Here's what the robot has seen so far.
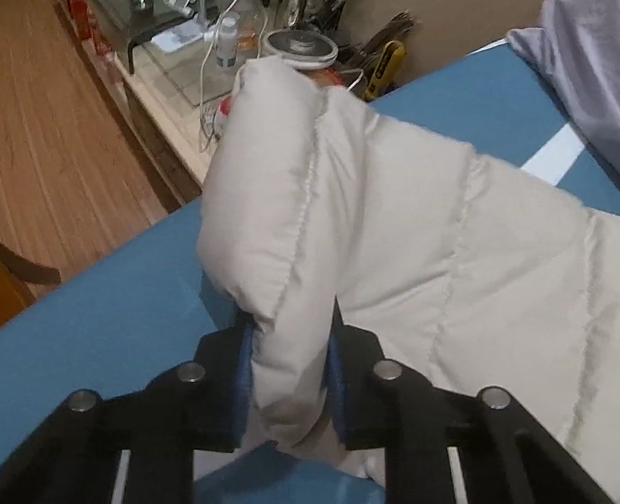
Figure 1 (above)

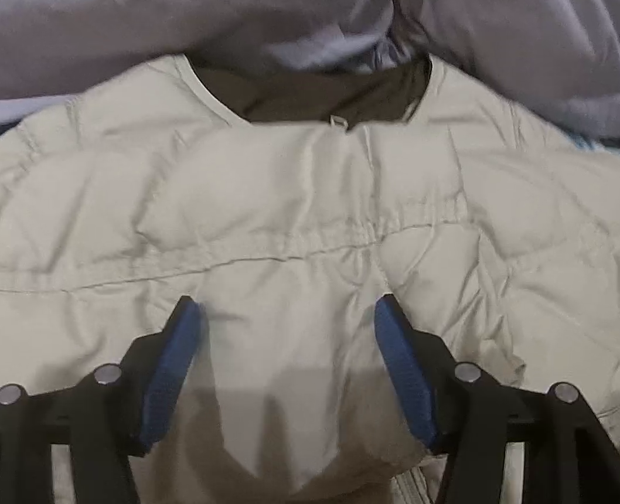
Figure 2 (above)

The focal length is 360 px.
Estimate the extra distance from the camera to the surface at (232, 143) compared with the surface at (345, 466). The surface at (232, 143) is 4.0 centimetres farther back.
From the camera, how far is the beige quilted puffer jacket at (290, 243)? About 13.4 centimetres from the camera.
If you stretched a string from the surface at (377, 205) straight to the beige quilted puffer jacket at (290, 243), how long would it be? Roughly 3.8 centimetres.
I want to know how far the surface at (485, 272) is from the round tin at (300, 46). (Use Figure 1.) Estimated: 55.5 centimetres.
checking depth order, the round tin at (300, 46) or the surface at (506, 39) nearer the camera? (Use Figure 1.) The surface at (506, 39), I think.
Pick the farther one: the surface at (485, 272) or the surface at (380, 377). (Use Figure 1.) The surface at (485, 272), by depth.
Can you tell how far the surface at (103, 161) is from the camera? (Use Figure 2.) The surface at (103, 161) sits about 14.4 centimetres away.
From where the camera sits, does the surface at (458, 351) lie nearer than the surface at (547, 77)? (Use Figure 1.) yes
